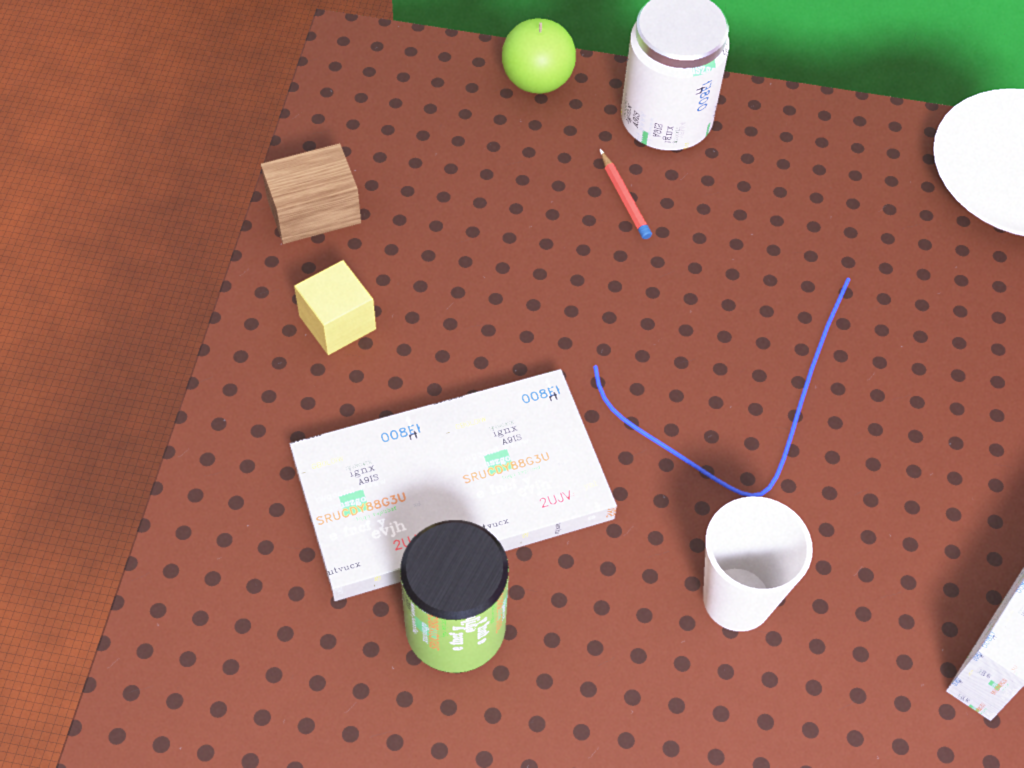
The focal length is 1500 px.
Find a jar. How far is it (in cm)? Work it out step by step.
Pixel: (674, 72)
Edge pixels: (627, 67), (721, 79)
Size in the image = √((721 - 627)² + (79 - 67)²) = 95 px
True size ≈ 8.1 cm
Depth = focal length × true size / size in the image = 1500 × 8.1 / 95 = 127.9 cm
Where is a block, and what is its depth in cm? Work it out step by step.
Pixel: (311, 193)
Edge pixels: (269, 204), (354, 181)
Size in the image = √((354 - 269)² + (204 - 181)²) = 88 px
True size ≈ 7.4 cm
Depth = focal length × true size / size in the image = 1500 × 7.4 / 88 = 126.1 cm
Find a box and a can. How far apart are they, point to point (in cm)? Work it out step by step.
Box: at (451, 471), depth ≈ 115.4 cm
Can: at (454, 595), depth ≈ 101.0 cm
Difference in the image plane ≈ 7.5 cm
Depth difference = 115.4 - 101.0 = 14.4 cm
Straight-line distance = √(difference in the image plane² + depth difference²) = √(7.5² + 14.4²) = 16.2 cm
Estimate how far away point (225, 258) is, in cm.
242.5
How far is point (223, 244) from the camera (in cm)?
244.0
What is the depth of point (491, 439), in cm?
117.0
